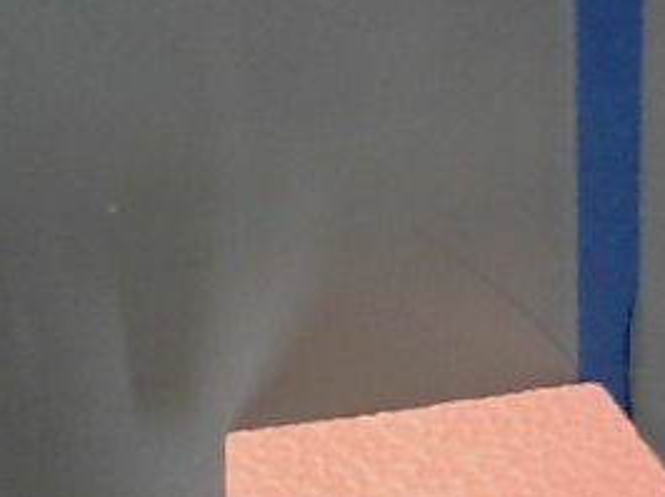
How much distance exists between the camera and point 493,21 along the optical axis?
16.4 centimetres

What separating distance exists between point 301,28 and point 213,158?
2.2 centimetres

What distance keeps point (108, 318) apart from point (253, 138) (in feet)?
0.110

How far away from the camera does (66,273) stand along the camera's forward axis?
167 mm

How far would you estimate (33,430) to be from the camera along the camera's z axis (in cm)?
17.3

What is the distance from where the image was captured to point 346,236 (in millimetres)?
170

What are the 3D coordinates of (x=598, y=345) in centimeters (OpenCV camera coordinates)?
(4.1, 1.5, 18.0)

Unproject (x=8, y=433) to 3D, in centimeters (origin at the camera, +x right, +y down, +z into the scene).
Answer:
(-4.8, 2.7, 17.2)

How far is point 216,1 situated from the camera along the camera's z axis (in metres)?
0.159

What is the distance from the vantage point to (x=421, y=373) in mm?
178

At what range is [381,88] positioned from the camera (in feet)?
0.540

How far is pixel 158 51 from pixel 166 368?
46 millimetres

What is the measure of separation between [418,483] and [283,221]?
42mm

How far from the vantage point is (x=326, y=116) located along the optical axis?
0.541ft

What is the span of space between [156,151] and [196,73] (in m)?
0.012

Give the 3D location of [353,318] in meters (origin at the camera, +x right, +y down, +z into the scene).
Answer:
(0.003, 0.010, 0.174)

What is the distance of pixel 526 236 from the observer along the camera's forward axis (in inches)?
6.83
